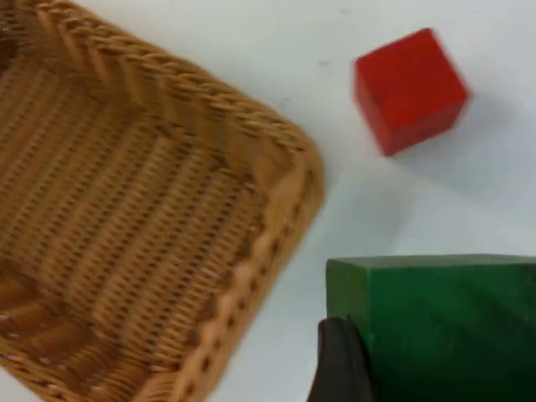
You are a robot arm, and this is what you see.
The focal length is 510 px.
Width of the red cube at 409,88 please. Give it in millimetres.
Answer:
About 61 millimetres.
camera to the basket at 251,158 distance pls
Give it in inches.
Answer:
Depth: 12.3 inches.
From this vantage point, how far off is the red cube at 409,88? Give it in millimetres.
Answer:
About 286 millimetres.
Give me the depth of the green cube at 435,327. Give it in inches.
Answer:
I'd say 3.9 inches.
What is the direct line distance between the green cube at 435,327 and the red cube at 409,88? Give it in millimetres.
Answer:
That's roughly 213 millimetres.
